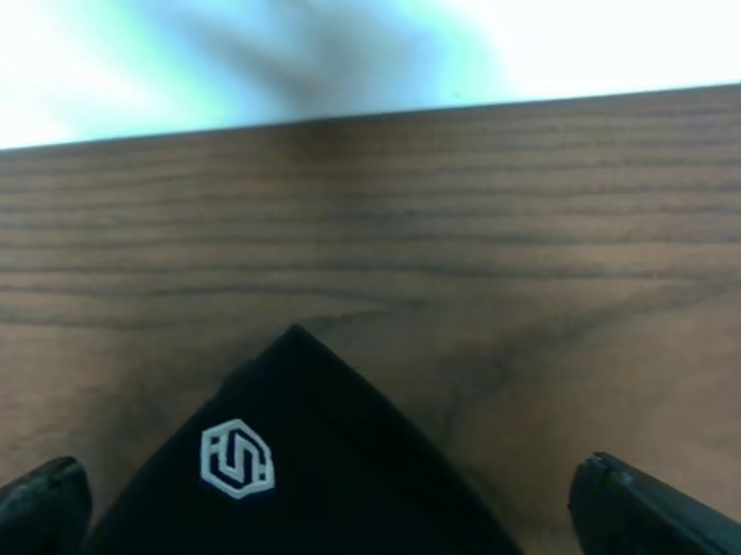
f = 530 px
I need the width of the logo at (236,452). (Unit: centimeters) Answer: 1.5 cm
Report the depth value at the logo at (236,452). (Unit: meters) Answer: 0.119 m
